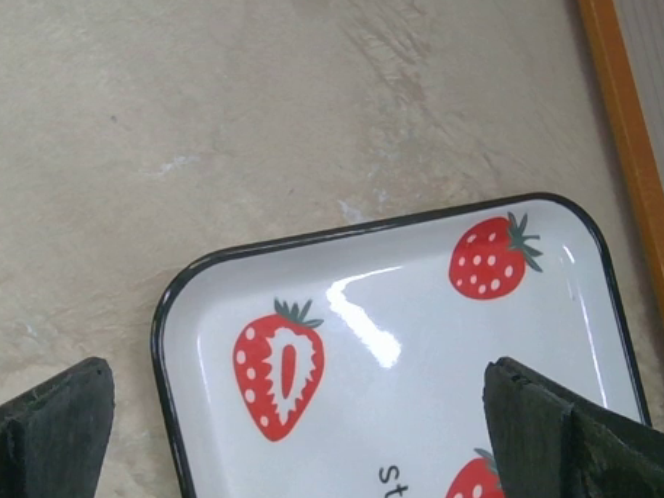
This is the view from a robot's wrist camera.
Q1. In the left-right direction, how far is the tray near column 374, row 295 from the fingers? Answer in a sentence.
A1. To line the gripper up with the tray near column 374, row 295, it needs to move 3.7 centimeters to the right.

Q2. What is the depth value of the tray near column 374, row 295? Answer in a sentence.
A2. The camera sees the tray near column 374, row 295 at a depth of 32.9 centimeters.

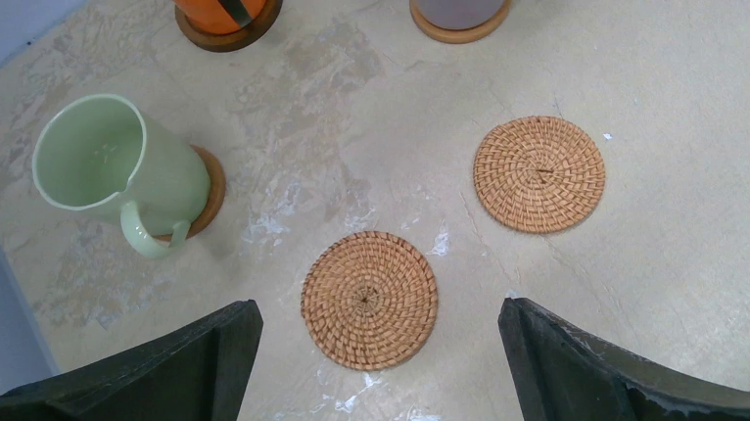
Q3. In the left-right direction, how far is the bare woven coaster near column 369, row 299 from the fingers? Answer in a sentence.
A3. To line the gripper up with the bare woven coaster near column 369, row 299, it needs to move 1.9 centimeters to the left.

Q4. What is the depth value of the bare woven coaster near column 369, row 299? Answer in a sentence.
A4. The camera sees the bare woven coaster near column 369, row 299 at a depth of 32.6 centimeters.

